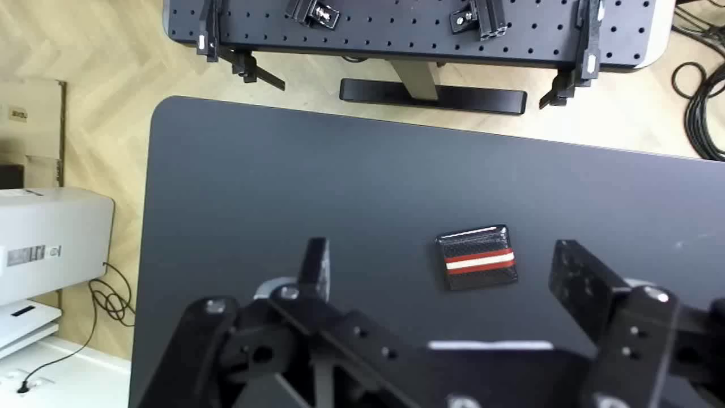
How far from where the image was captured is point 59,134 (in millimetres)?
1672

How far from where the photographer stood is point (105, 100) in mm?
1631

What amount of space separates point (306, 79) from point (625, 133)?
994mm

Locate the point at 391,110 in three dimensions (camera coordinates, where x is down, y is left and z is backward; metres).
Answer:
(-0.307, -0.085, -1.332)

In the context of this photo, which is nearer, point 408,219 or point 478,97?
point 408,219

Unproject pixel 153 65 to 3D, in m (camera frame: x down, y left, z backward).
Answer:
(-0.531, 0.792, -1.564)

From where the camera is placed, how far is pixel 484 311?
0.65 metres

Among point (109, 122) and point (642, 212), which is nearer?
point (642, 212)

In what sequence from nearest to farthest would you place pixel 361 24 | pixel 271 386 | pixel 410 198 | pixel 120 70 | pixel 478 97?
1. pixel 361 24
2. pixel 410 198
3. pixel 271 386
4. pixel 478 97
5. pixel 120 70

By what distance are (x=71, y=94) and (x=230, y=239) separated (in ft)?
4.62

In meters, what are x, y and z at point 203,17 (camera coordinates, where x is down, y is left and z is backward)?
(-0.279, 0.237, -0.613)

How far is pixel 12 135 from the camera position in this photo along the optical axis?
5.653 feet

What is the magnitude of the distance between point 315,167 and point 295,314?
595mm

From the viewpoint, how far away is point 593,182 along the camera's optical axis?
0.60 meters

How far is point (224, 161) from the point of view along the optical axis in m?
0.73

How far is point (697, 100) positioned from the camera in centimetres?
111.9

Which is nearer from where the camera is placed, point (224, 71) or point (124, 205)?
point (224, 71)

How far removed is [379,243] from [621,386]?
60.5cm

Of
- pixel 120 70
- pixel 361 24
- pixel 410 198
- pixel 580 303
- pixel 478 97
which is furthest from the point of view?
pixel 120 70

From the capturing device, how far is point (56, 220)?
1.47 metres

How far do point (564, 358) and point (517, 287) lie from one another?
58.0 cm

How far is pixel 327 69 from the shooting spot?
4.559ft

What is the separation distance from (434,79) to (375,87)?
12.83 inches
